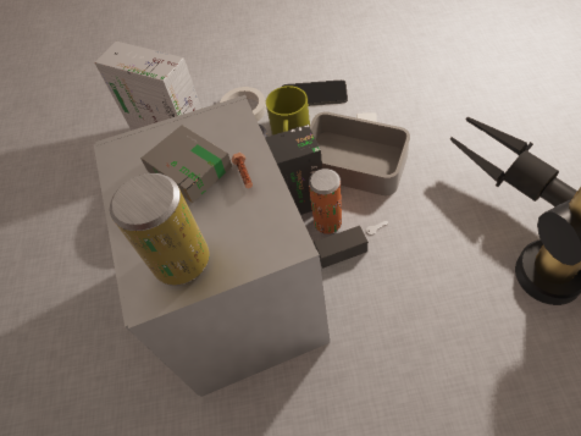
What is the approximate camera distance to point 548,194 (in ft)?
2.575

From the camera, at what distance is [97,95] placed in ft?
3.901

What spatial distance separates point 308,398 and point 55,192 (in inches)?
26.34

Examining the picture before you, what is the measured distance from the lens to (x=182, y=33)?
4.245 ft

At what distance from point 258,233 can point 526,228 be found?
550 millimetres

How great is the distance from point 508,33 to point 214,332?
1.034 m

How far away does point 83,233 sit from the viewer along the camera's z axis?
968mm

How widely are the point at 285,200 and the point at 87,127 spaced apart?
72.5 centimetres

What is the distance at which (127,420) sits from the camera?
2.511ft

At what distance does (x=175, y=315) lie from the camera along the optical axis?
1.778 feet

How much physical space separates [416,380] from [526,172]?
386 mm

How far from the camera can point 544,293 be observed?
2.494 feet

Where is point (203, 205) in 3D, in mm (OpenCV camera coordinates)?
(-106, -15, 606)

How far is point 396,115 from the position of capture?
3.451 feet

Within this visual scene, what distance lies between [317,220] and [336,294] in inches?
5.35

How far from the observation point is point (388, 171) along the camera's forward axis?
965mm

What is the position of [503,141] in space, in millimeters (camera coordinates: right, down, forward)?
(377, -136, 833)

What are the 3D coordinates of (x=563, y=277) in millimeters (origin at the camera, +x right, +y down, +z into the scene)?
(431, 95, 744)
